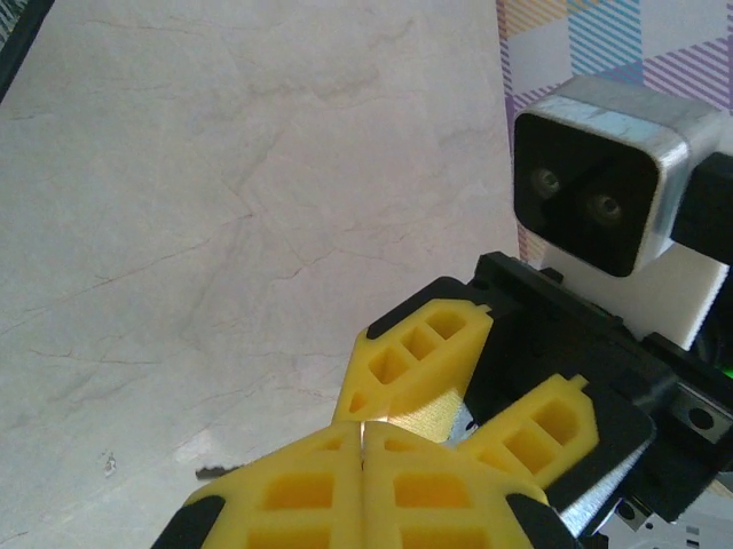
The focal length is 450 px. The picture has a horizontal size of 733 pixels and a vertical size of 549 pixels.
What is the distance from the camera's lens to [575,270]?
162mm

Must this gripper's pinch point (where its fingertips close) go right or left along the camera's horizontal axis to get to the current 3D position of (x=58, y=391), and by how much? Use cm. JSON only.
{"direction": "left", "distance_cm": 13.8}

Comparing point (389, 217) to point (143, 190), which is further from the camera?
point (389, 217)

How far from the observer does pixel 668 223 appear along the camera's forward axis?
10.8 cm

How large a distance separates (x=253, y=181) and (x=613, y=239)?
0.227 meters

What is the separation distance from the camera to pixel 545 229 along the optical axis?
136mm

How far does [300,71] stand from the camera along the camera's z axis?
12.90 inches

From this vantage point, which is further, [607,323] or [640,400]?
[607,323]

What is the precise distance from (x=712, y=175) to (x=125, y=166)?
24.0cm

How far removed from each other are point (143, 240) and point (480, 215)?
427mm

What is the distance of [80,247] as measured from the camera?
0.696ft

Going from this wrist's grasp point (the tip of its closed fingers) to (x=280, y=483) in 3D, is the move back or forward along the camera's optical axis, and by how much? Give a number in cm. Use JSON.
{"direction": "back", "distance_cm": 2.3}

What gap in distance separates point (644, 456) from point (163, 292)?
0.741 ft

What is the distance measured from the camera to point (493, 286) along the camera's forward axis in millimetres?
156

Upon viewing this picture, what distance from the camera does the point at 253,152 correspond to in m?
0.293

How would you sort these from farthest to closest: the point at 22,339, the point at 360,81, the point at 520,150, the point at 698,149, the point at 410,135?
the point at 410,135 → the point at 360,81 → the point at 22,339 → the point at 520,150 → the point at 698,149

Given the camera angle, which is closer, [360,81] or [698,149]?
[698,149]

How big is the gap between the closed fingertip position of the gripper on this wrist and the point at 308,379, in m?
0.240

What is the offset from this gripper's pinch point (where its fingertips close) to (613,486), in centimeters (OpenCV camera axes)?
(6.1, 1.7, 1.6)

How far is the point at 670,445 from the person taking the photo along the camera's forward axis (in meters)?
0.130

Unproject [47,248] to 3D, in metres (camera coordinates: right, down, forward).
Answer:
(-0.141, -0.012, 0.201)

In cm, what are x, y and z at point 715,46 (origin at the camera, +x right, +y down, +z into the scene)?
(43.7, -28.3, 54.9)

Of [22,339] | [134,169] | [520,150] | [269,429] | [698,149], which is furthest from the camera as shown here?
[269,429]

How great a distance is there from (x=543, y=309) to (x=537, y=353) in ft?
0.052

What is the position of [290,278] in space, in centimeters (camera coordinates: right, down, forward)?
(-4.9, 0.2, 31.5)

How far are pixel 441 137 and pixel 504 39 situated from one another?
32.5 centimetres

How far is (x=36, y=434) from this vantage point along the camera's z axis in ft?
0.644
